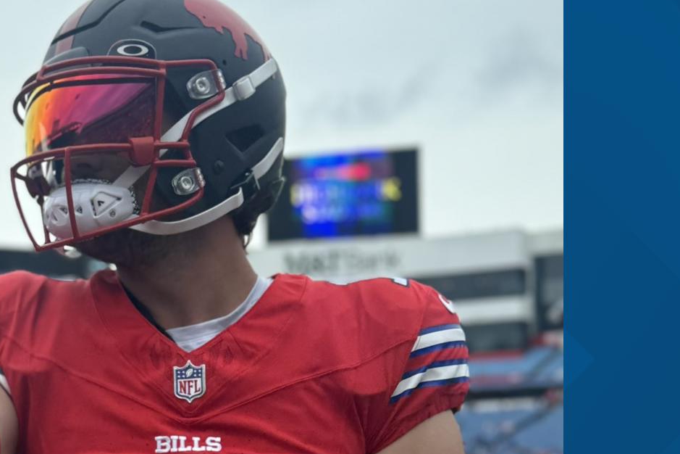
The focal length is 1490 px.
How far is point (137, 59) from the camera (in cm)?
170.2
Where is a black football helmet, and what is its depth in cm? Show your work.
Position in the image: (149, 117)
Edge pixels: (16, 196), (269, 51)
Size in the image = sqrt((269 - 16)^2 + (196 - 51)^2) = 292 px
Real size ≈ 33.9 cm
Distance from the camera = focal length * real size / size in the image = 1490 * 33.9 / 292 = 173.0 cm
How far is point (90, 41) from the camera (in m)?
1.751
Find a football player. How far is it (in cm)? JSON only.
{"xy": [179, 427], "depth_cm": 167.3}
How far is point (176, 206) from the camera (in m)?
1.688
